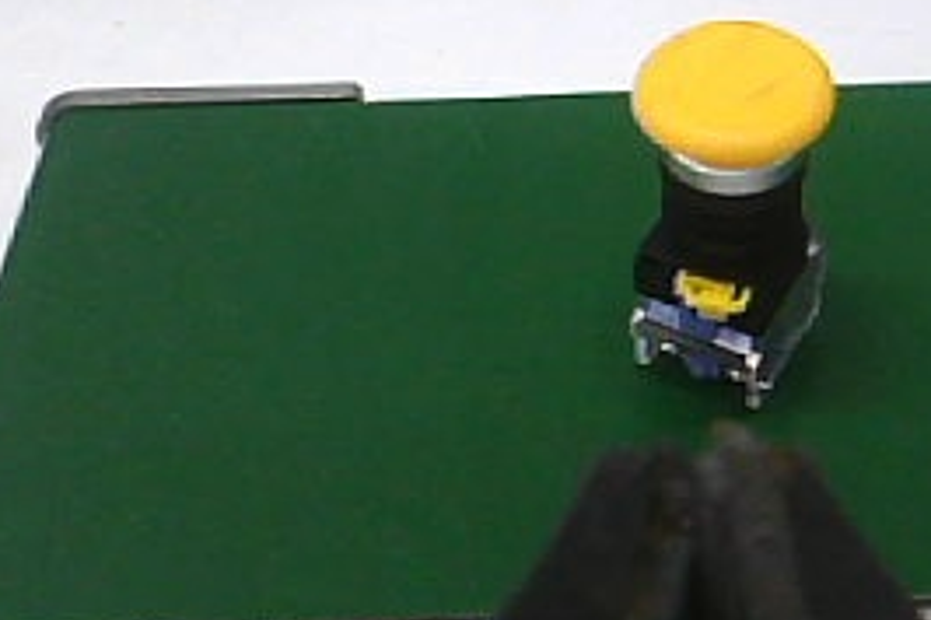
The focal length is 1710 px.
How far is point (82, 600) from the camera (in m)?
0.325
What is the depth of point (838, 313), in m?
0.378
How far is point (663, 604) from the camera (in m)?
0.092
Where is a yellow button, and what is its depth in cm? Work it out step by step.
Pixel: (733, 96)
Edge pixels: (635, 96), (834, 96)
Size in the image = 834 - 635 = 199 px
True size: about 3.7 cm
Depth = focal length * true size / size in the image = 1710 * 3.7 / 199 = 31.8 cm
